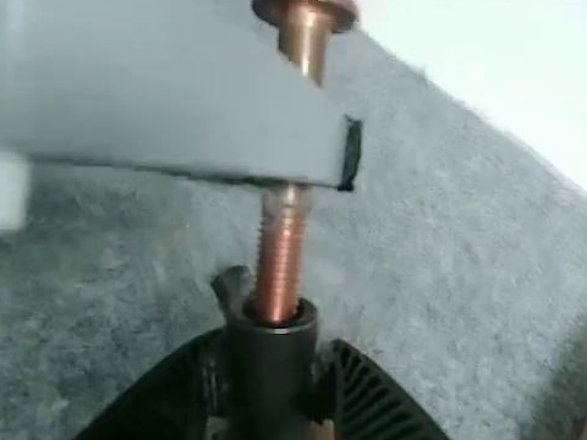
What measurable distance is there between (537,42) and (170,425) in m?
0.42

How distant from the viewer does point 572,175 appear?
43.6cm

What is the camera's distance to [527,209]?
1.254 ft

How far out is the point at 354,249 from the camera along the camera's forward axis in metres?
0.29

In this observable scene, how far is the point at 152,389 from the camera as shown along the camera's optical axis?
3.93 inches

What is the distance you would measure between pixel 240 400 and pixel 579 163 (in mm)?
401

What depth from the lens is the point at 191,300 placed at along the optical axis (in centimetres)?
23.4

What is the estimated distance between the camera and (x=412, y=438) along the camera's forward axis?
9.1 centimetres

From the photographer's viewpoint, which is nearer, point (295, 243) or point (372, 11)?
point (295, 243)

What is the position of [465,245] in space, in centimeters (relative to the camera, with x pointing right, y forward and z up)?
(10.3, 32.8, -1.5)

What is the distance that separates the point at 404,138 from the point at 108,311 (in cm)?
25.0

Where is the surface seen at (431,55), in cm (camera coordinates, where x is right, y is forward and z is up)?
(11.8, 47.8, 14.1)

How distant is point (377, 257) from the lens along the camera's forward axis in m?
0.29

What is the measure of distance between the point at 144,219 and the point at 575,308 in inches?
9.83

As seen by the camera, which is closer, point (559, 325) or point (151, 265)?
point (151, 265)

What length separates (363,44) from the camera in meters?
0.49

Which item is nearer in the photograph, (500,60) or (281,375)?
(281,375)

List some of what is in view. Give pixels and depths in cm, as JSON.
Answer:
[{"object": "black sleeve", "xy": [267, 391], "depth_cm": 11.2}]
